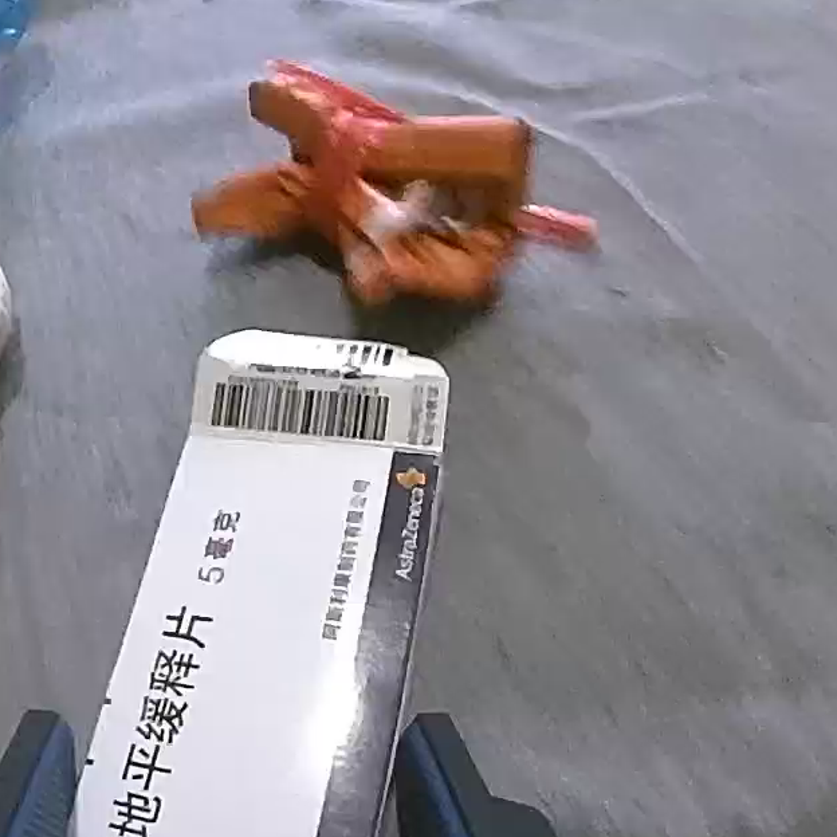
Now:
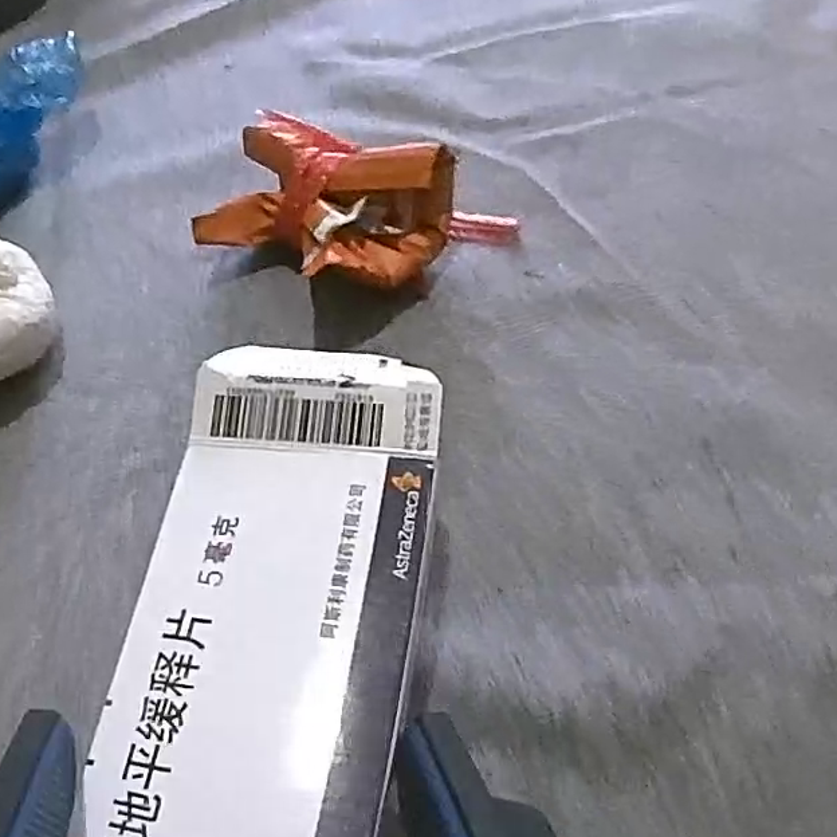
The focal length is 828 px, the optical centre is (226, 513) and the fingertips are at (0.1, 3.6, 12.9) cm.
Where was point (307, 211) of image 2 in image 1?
[344, 194]
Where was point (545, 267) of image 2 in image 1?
[628, 281]
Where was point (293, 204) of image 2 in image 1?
[323, 184]
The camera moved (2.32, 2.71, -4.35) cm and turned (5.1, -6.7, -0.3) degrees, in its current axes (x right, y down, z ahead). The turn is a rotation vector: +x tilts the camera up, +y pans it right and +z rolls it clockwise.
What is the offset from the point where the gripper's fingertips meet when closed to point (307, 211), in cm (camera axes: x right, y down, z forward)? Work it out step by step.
Match in image 1: (344, 194)
Lens distortion: significant, but it mostly cancels in the depth
With the camera's turn undone = (344, 194) rotated by (-5.1, 6.7, 0.3) degrees = (441, 271)
Parallax in x = 441 − 307 = 134 px
Pixels from centre = 441 − 226 = 215 px
Depth = (focal length × move right − pixels from centre × move ahead) / parallax = (828 × 2.32 − 215 × (-4.35)) / 134 = (1920.96 − (-935.25)) / 134 = 2856.21 / 134 = 21.3 cm
Right of the camera ≈ 2.2 cm
Down from the camera ≈ -8.2 cm
Offset = (right, down, depth) − fingertips = (2.2, -8.2, 21.3) − (0.1, 3.6, 12.9) = (2.1, -11.8, 8.4) cm
If I closed now, would that point be between the fingertips? no
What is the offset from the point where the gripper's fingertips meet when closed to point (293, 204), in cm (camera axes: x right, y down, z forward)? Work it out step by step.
Match in image 1: (323, 184)
Lens distortion: significant, but it mostly cancels in the depth
With the camera's turn undone = (323, 184) rotated by (-5.1, 6.7, 0.3) degrees = (420, 262)
Parallax in x = 420 − 293 = 127 px
Pixels from centre = 420 − 226 = 194 px
Depth = (focal length × move right − pixels from centre × move ahead) / parallax = (828 × 2.32 − 194 × (-4.35)) / 127 = (1920.96 − (-843.9)) / 127 = 2764.86 / 127 = 21.8 cm
Right of the camera ≈ 1.8 cm
Down from the camera ≈ -8.5 cm
Offset = (right, down, depth) − fingertips = (1.8, -8.5, 21.8) − (0.1, 3.6, 12.9) = (1.7, -12.1, 8.9) cm
If I closed now, would that point be between the fingertips? no
